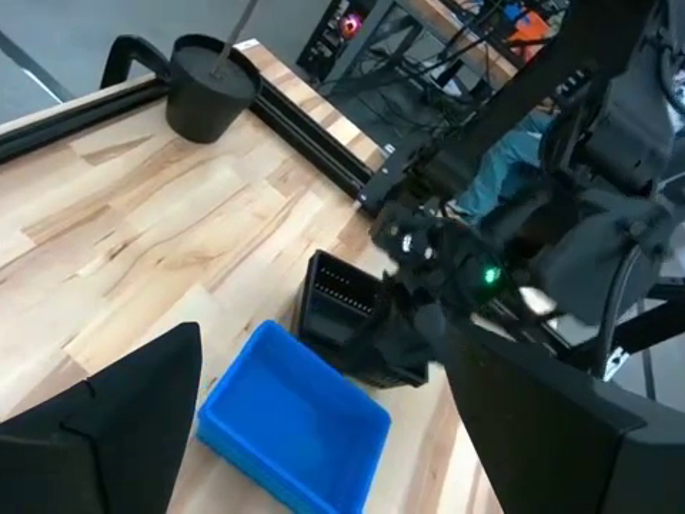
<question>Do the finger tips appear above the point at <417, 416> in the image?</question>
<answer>Yes.</answer>
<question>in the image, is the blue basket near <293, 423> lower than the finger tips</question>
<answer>Yes.</answer>
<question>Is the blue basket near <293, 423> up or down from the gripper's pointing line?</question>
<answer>Shift down.</answer>
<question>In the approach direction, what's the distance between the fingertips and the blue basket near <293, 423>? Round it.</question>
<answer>28 centimeters along the approach axis.</answer>
